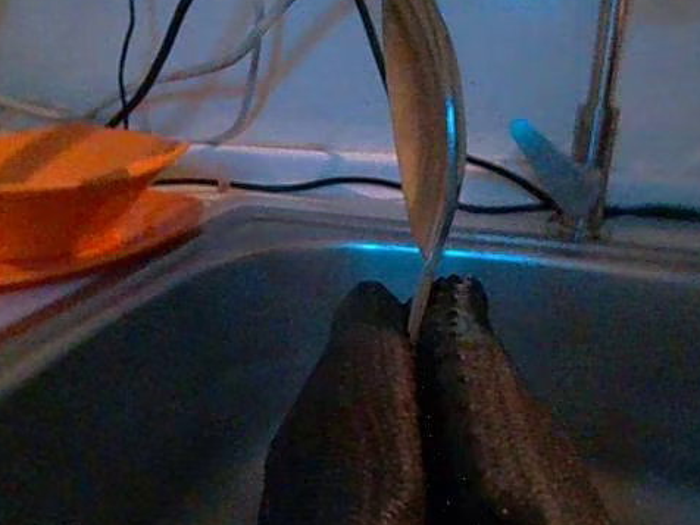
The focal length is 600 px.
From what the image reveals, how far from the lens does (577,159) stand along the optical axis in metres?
0.391

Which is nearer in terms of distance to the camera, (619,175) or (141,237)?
(141,237)

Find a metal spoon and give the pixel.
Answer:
(425, 124)

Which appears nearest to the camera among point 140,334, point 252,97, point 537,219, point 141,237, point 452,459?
point 452,459

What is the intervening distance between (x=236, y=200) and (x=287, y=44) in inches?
5.32

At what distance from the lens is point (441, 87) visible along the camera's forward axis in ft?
0.286

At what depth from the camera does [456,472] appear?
0.197 ft

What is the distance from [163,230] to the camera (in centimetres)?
37.9

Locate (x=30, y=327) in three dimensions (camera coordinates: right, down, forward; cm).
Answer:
(-15.6, 3.2, 28.8)

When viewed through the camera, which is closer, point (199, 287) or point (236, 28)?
point (199, 287)

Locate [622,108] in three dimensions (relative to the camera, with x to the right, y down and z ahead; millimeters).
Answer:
(197, -111, 416)

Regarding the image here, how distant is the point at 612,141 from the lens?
1.245 feet

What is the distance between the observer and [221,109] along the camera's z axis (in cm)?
52.4

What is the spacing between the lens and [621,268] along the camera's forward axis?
1.180ft

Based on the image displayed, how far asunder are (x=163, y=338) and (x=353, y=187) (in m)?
0.219

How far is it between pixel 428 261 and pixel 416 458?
1.24 inches

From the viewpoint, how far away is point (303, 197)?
0.495 metres
